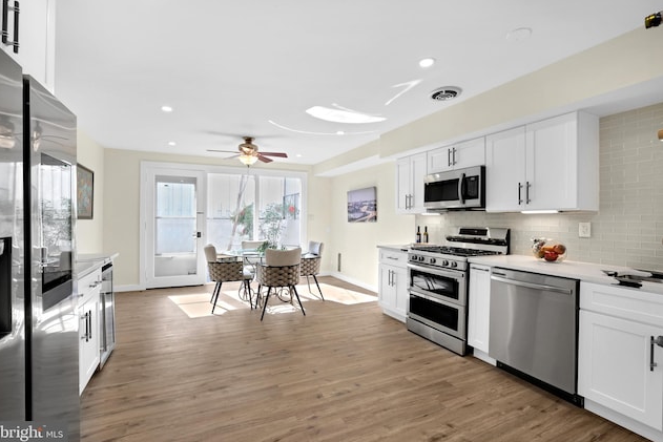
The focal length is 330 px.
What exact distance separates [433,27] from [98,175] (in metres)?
5.71

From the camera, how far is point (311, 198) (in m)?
7.35

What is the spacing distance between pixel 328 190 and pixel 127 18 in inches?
222

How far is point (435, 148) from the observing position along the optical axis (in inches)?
157

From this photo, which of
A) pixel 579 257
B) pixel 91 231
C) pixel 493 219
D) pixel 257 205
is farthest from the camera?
pixel 257 205

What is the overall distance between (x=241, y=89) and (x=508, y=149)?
2.65 m

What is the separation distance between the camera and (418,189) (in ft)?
14.0

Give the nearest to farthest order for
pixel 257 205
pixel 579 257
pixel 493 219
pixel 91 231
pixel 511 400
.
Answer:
pixel 511 400 < pixel 579 257 < pixel 493 219 < pixel 91 231 < pixel 257 205

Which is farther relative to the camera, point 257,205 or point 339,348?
point 257,205

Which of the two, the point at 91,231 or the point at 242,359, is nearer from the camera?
the point at 242,359

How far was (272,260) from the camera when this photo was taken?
13.8ft

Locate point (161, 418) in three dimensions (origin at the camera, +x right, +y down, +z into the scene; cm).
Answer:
(-112, 130, 215)

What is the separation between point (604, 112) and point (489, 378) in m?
2.39

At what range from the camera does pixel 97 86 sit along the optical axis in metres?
3.15

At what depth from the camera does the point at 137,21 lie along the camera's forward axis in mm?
2117

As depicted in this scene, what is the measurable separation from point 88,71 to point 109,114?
129 cm

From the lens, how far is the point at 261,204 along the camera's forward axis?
275 inches

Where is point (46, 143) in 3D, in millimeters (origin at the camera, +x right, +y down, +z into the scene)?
(-1027, -280, 1179)

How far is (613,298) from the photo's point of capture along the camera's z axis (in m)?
2.13

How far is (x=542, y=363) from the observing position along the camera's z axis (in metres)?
2.52

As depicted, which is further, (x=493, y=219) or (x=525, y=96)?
(x=493, y=219)

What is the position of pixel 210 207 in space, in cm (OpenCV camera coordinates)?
(-244, -27, 659)

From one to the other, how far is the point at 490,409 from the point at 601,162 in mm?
2199
